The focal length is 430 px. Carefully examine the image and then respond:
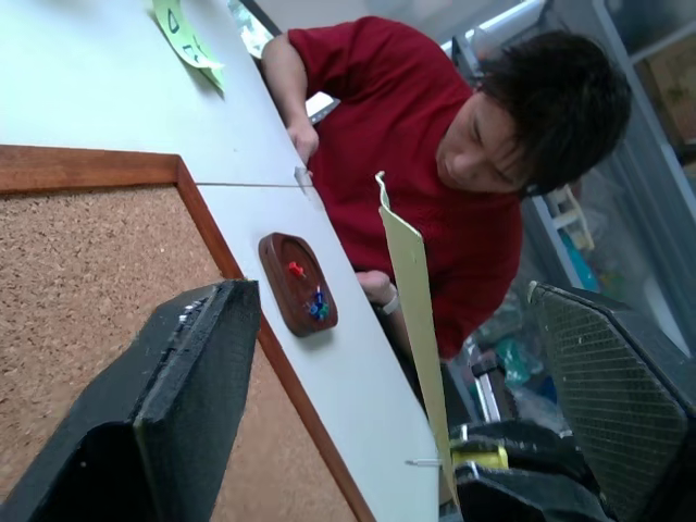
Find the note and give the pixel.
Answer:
(420, 315)

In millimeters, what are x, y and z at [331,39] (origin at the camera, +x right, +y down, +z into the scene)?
(-31, -401, 769)

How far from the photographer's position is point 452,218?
30.83 inches

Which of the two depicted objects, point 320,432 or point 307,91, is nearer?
point 320,432

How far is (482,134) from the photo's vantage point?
605 mm

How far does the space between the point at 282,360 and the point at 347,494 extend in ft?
0.317

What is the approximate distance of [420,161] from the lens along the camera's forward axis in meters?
0.770

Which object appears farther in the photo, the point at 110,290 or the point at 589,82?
the point at 589,82

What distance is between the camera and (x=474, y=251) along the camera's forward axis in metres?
0.801

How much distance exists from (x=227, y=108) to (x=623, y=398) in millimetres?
464

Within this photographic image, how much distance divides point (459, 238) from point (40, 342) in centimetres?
72.5

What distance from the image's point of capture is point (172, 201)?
0.245 metres

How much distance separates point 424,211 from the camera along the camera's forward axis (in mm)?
784

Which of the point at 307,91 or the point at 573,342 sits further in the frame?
the point at 307,91

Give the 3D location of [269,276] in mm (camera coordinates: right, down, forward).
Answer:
(-66, 12, 363)

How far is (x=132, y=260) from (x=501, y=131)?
52.1 centimetres

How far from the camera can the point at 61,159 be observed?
177 millimetres

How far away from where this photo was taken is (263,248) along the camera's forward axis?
37.0cm

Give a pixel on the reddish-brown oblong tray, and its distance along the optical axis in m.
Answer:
[296,282], 0.377 m
